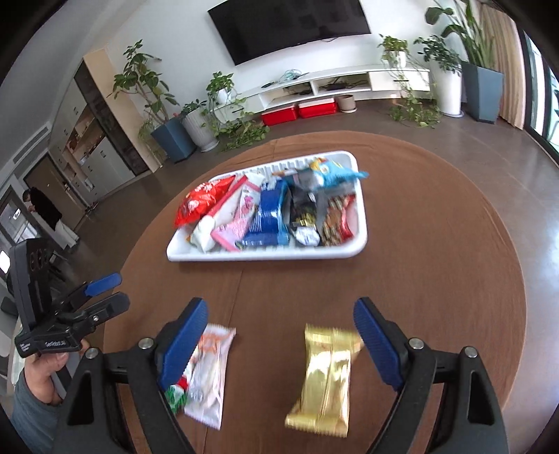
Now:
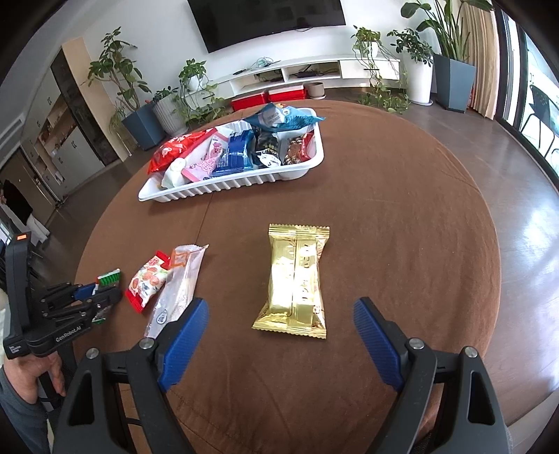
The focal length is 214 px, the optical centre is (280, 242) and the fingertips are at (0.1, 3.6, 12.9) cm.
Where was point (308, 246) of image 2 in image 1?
[343, 354]
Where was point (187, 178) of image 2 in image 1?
[217, 241]
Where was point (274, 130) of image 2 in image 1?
[311, 191]
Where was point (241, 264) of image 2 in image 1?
[275, 355]
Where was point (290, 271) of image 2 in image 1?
[323, 377]
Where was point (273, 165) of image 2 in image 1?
[310, 242]
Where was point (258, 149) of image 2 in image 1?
[293, 218]
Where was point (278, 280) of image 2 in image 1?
[312, 385]
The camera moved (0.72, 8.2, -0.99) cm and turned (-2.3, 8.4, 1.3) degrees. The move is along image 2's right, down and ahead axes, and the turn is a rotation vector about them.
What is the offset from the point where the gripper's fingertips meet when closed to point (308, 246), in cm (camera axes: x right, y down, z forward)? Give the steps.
In image 1: (343, 354)
Lens distortion: too large to triangulate
Depth ≈ 17.2 cm
Right of the camera = (x − centre x) × depth ÷ focal length = (308 − 280) × 17.2 ÷ 214 = 2.3 cm
Down from the camera = (y − centre y) × depth ÷ focal length = (246 − 242) × 17.2 ÷ 214 = 0.3 cm
From the fingertips = (right, down, depth) − fingertips = (2.3, 0.3, 17.2) − (0.1, 3.6, 12.9) = (2.2, -3.3, 4.3) cm
Between the fingers? no
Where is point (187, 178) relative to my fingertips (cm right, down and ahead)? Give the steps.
In image 1: (217, 241)
Lens distortion: too large to triangulate
Depth ≈ 28.9 cm
Right of the camera ≈ -14.0 cm
Down from the camera ≈ -9.6 cm
From the fingertips = (right, down, depth) − fingertips = (-14.0, -9.6, 28.9) − (0.1, 3.6, 12.9) = (-14.1, -13.2, 16.0) cm
Between the fingers? no
